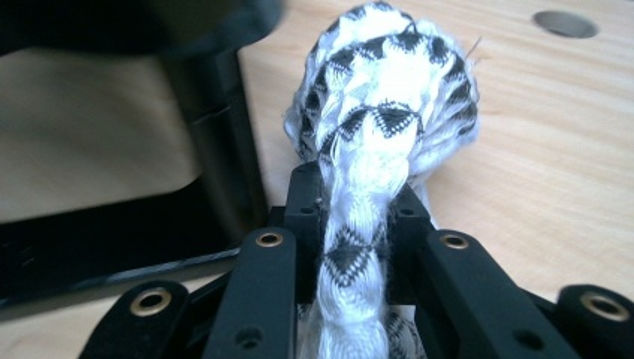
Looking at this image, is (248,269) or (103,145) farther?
(103,145)

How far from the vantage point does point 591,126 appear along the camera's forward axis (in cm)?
19.2

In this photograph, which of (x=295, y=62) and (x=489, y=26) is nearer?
(x=295, y=62)

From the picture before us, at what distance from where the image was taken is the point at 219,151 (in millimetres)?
103

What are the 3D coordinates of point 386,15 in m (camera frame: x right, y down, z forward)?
(0.020, -0.047, 0.093)

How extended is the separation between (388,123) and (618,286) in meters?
0.130

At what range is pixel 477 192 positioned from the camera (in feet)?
0.524

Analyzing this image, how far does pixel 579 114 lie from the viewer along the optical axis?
0.652 feet

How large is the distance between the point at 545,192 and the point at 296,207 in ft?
0.470

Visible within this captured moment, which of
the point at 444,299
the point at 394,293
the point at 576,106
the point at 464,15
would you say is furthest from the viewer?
the point at 464,15

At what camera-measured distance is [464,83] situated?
0.095m

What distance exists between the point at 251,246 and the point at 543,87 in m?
0.233

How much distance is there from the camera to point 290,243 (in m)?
0.070

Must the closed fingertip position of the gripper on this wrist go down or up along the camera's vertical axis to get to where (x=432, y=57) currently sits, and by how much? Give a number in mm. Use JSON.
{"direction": "up", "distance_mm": 40}

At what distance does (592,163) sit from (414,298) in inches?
6.34

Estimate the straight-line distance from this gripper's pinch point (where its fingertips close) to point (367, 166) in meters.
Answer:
0.036

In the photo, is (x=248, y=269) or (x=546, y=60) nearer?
(x=248, y=269)

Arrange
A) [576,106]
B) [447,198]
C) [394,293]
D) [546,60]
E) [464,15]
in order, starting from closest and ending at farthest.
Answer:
[394,293] < [447,198] < [576,106] < [546,60] < [464,15]

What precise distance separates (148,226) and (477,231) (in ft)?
0.486

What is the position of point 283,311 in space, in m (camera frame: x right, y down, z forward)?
(-0.005, 0.021, 0.052)

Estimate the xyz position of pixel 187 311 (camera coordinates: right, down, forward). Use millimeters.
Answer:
(-23, 24, 59)

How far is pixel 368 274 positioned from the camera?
2.74 inches

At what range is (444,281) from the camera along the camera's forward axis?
2.41 inches

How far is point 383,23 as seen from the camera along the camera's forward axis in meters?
0.091

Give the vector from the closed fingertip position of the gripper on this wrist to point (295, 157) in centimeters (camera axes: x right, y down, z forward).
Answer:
(-2.0, -1.8, 6.0)

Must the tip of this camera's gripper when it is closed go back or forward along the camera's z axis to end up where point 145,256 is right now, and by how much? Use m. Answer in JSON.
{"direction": "forward", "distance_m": 0.024}

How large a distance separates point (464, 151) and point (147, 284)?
0.165 metres
